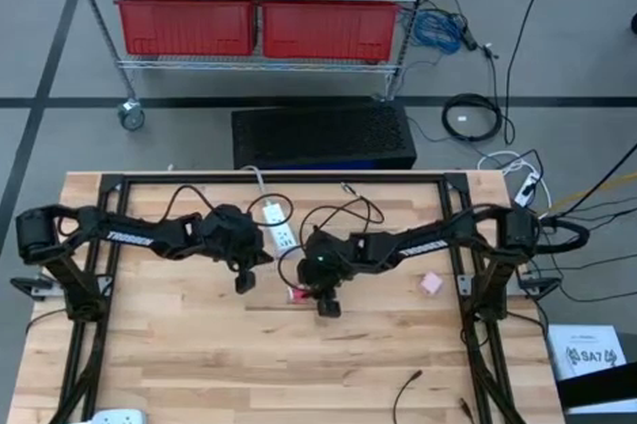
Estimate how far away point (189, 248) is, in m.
0.85
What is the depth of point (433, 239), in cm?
74.0
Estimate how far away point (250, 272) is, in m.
0.92
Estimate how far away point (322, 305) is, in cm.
93.7
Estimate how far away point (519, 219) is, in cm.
69.0
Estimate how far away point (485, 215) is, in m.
0.72
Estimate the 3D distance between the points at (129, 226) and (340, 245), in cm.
40.0
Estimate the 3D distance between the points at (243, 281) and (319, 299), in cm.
17.1
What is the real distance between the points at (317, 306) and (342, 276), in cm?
8.8
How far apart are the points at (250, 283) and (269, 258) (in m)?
0.12
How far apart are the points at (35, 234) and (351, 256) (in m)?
0.56
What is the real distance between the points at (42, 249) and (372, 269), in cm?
58.0
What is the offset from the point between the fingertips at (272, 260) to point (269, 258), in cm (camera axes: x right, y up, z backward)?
-0.6, 0.4, 1.5
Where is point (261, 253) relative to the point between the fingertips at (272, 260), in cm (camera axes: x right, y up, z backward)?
-2.5, 1.7, 2.6
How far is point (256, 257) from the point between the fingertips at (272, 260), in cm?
7.6
